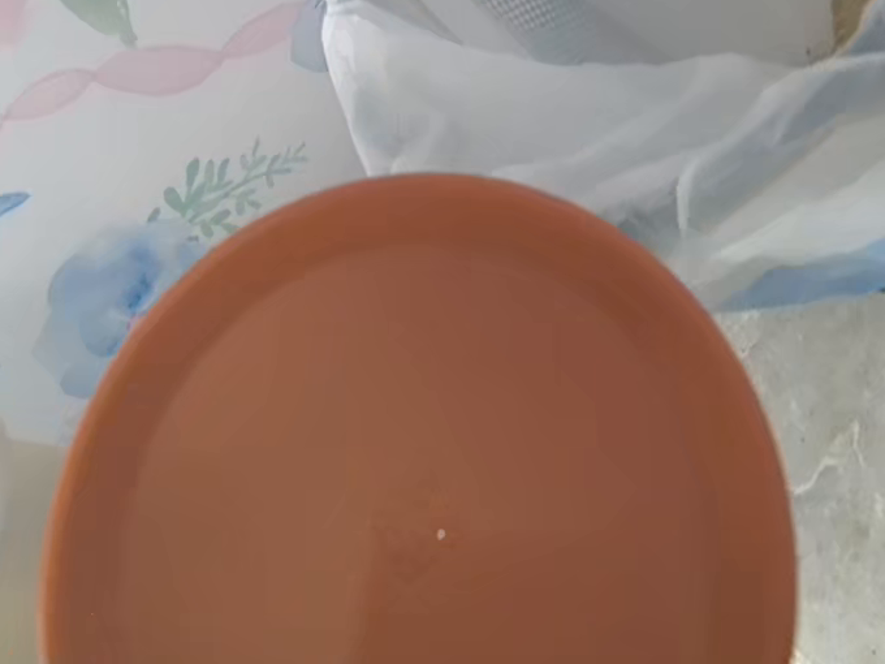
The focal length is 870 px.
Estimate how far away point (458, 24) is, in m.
0.317
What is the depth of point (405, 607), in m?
0.089
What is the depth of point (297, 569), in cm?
9.0
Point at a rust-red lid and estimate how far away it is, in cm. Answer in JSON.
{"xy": [419, 561], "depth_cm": 9.0}
